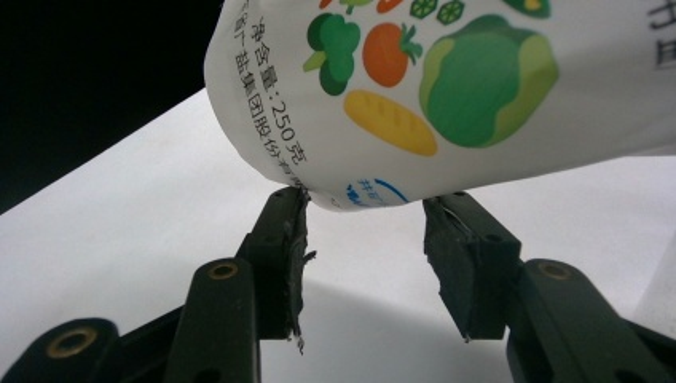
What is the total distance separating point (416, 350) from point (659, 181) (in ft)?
0.504

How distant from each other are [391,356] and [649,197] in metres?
0.150

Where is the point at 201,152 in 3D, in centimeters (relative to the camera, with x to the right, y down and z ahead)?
(-13.0, -3.7, 33.2)

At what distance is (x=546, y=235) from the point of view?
0.168m

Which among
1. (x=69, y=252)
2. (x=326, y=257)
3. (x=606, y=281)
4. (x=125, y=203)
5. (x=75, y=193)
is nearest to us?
(x=606, y=281)

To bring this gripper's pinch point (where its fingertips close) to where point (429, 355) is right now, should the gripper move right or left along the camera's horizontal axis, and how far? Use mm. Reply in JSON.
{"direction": "right", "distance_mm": 28}

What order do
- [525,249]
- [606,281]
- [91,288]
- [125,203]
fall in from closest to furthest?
[606,281] → [525,249] → [91,288] → [125,203]

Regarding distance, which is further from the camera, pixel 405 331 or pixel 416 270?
pixel 416 270

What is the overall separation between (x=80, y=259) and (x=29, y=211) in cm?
14.0

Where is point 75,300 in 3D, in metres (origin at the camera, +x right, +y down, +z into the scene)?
(-0.163, 0.068, 0.214)

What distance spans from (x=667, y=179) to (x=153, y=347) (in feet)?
0.766

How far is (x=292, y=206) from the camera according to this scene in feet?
0.299

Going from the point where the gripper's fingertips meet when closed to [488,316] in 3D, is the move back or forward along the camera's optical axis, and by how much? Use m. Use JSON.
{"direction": "back", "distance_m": 0.036}

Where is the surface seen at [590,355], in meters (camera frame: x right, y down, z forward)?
(0.037, 0.024, 0.050)

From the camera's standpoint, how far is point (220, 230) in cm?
23.3

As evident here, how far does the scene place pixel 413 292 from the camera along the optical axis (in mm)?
162

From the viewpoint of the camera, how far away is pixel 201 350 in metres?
0.051

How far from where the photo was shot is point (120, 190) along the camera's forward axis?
0.314 m

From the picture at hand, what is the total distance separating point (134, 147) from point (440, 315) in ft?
1.235

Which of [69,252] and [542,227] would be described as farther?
[69,252]

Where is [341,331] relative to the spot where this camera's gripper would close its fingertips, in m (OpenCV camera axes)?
(-0.007, 0.056, 0.043)

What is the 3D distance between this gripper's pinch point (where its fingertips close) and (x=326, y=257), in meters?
0.086

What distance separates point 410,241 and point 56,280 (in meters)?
0.239

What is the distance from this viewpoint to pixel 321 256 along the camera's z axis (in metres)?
0.193

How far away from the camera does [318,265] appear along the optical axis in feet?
0.617

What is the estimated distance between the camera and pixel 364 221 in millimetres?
206
